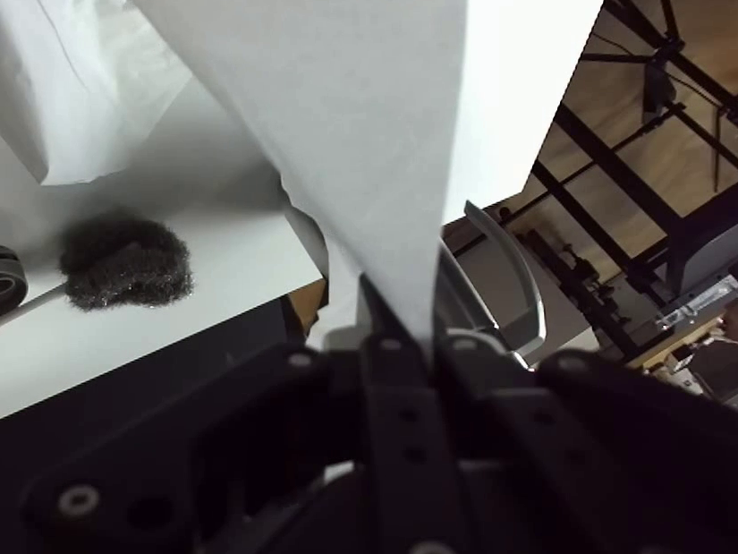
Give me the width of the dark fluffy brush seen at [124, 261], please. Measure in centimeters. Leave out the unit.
9
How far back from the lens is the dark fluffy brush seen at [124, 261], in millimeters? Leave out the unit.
474
